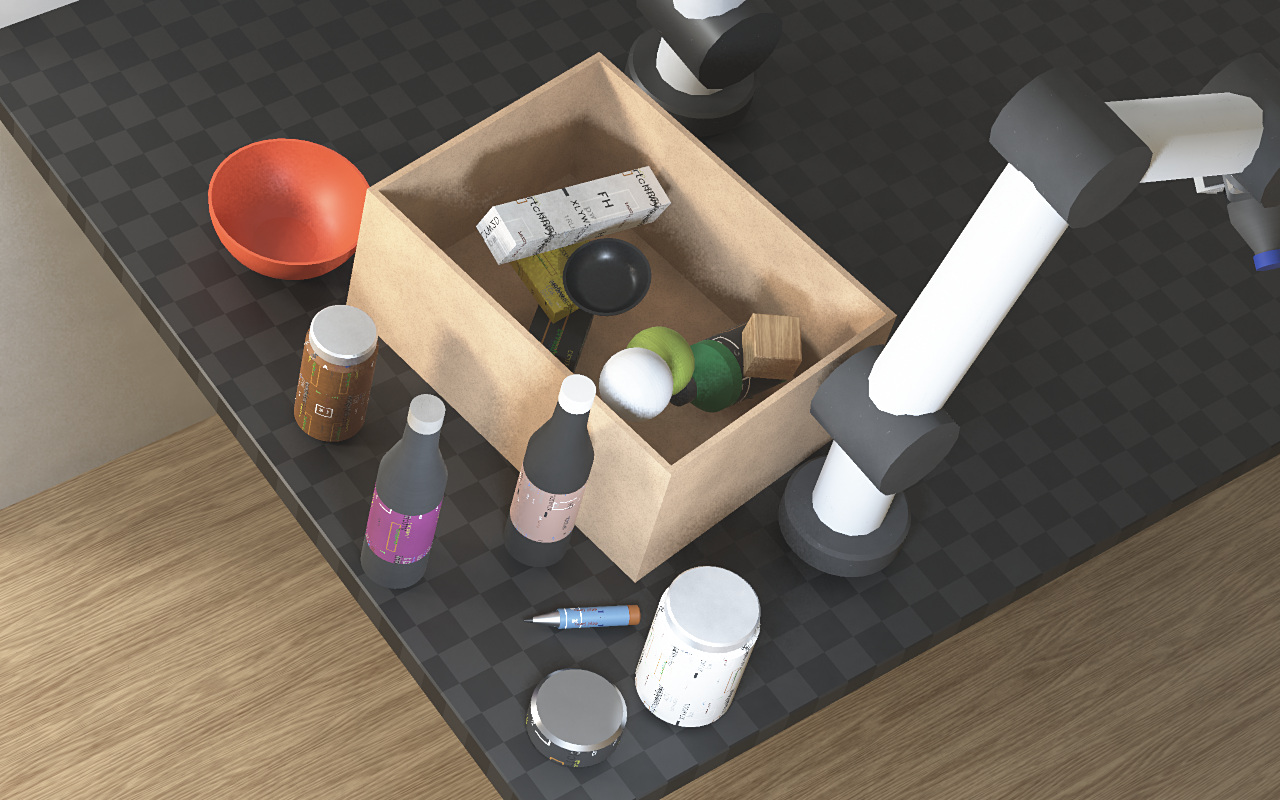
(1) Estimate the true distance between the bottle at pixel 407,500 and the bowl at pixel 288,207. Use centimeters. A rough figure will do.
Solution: Measured point to point, the bottle at pixel 407,500 and the bowl at pixel 288,207 are 46 centimeters apart.
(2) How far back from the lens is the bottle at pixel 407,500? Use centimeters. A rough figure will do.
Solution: The z-distance from the camera to the bottle at pixel 407,500 is 264 centimeters.
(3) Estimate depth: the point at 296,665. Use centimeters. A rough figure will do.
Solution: The photo places the point at 296,665 at a depth of 369 centimeters.
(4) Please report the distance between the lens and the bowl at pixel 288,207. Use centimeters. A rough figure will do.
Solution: Along the camera's viewing axis, the bowl at pixel 288,207 is 299 centimeters out.
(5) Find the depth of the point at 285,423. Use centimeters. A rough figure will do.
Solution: The estimated depth of the point at 285,423 from the camera is 284 centimeters.
